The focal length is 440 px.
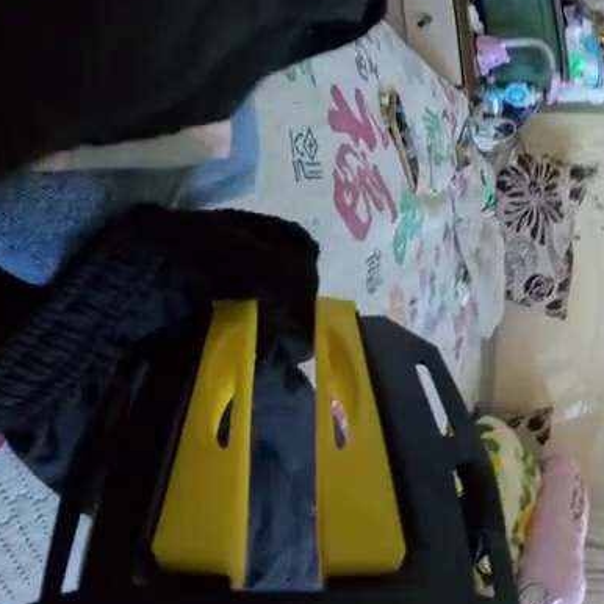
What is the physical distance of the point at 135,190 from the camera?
15.0 cm

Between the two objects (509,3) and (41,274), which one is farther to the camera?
(509,3)

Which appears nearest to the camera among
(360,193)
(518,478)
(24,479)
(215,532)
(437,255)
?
(215,532)

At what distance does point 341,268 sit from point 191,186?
41.5 cm

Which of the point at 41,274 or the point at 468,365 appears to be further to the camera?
the point at 468,365

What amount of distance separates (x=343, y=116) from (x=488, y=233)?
1.175 metres

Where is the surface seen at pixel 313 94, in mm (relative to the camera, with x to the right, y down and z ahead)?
(16, -256, 508)

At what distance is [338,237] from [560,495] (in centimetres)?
160.3

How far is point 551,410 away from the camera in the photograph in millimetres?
2056

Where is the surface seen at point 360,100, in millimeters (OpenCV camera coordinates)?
(93, -310, 635)

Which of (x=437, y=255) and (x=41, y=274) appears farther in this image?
(x=437, y=255)

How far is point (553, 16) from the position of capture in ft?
4.773

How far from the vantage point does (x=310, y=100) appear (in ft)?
1.643

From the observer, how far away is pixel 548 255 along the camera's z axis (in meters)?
1.742

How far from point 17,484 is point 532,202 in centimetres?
193.6

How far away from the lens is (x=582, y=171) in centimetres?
170.9

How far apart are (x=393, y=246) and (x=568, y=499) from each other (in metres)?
1.435

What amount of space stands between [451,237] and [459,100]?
1.645 feet

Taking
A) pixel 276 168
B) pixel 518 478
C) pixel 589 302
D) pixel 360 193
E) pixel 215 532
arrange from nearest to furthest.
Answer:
pixel 215 532
pixel 276 168
pixel 360 193
pixel 518 478
pixel 589 302

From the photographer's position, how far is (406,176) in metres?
0.823

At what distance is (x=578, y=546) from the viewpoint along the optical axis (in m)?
1.271

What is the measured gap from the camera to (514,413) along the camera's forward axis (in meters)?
2.124

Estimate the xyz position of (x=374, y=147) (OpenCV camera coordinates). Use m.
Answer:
(0.120, -0.249, 0.682)
